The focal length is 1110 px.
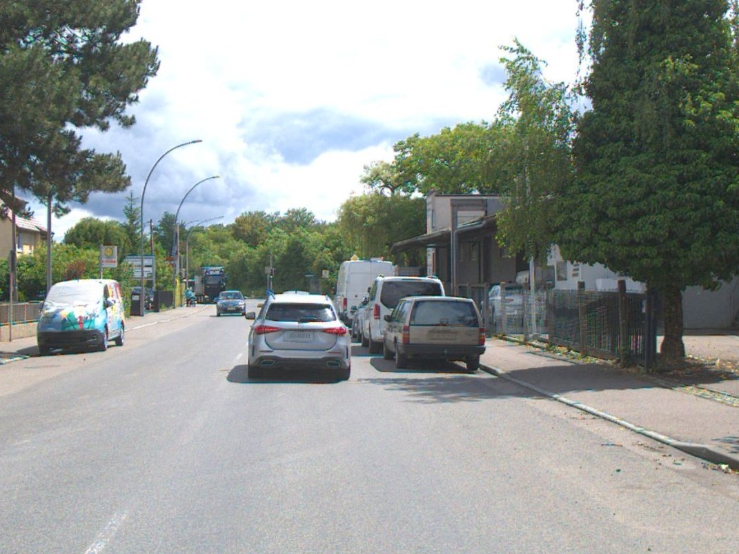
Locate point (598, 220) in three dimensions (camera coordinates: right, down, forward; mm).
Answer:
(3969, -931, 19623)

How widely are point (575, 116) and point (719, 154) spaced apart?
10.4ft

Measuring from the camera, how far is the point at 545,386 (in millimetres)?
18717

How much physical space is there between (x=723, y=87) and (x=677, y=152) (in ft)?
5.03

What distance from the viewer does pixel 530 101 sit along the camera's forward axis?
2110 cm

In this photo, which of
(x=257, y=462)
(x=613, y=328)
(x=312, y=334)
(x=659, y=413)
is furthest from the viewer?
(x=613, y=328)

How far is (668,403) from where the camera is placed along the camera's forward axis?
608 inches

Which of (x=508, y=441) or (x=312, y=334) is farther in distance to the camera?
(x=312, y=334)

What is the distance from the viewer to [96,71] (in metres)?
26.2

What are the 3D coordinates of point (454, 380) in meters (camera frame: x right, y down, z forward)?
(1.50, 1.76, 19.98)

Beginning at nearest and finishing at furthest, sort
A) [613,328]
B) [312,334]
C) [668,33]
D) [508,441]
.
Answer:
1. [508,441]
2. [312,334]
3. [668,33]
4. [613,328]

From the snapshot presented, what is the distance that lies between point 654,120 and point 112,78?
517 inches

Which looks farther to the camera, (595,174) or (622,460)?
(595,174)

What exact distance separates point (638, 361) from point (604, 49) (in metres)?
5.54

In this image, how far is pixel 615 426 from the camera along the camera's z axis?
13.5 meters

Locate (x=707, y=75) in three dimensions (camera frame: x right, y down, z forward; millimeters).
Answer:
(5983, -3399, 20118)

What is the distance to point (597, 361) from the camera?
22819 millimetres

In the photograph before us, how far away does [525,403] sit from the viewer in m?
16.1

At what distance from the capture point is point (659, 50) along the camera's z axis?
20.2 metres

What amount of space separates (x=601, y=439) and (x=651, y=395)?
475 cm

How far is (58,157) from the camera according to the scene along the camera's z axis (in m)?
27.2

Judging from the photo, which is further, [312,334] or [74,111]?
[74,111]

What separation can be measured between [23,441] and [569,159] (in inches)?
490
